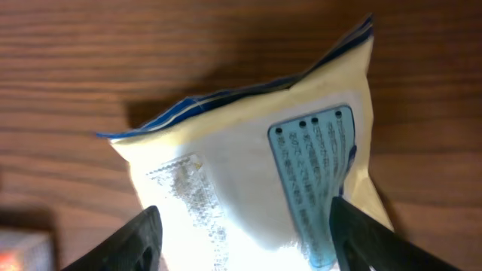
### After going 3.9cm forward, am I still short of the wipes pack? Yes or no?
no

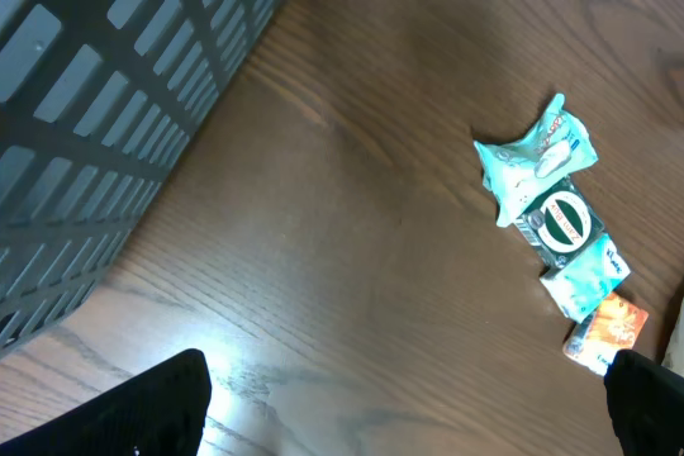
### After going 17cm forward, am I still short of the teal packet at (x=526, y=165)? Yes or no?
yes

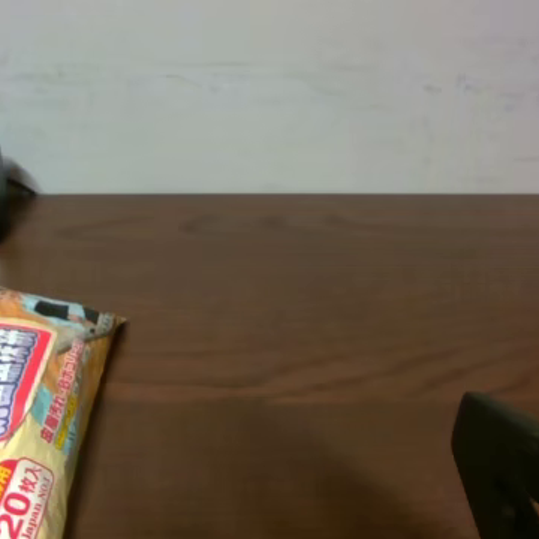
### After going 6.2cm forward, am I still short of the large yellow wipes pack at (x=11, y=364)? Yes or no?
yes

